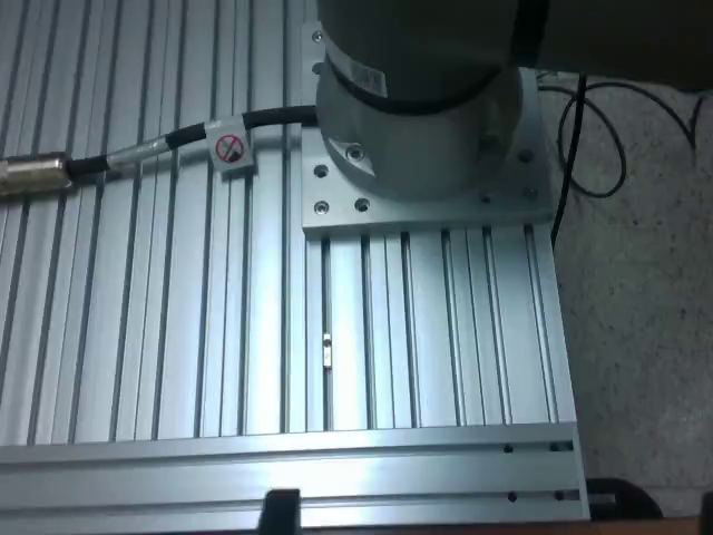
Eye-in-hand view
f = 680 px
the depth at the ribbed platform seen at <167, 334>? 49.8 cm
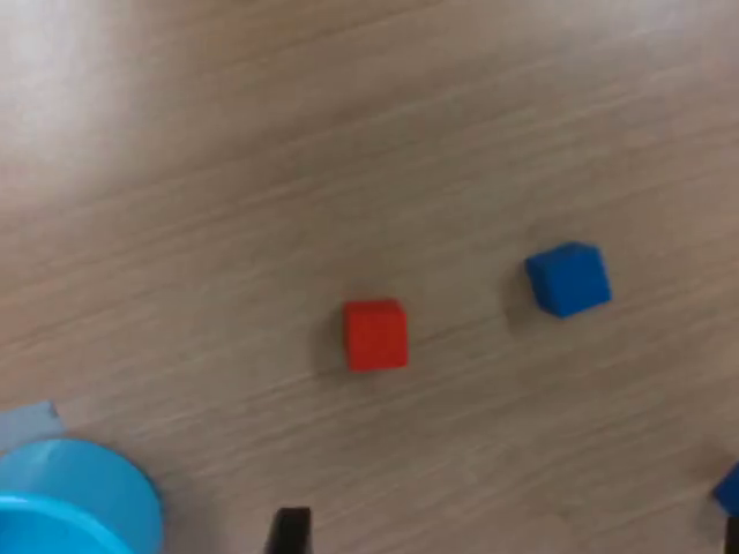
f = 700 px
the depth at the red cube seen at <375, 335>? 30.1 cm
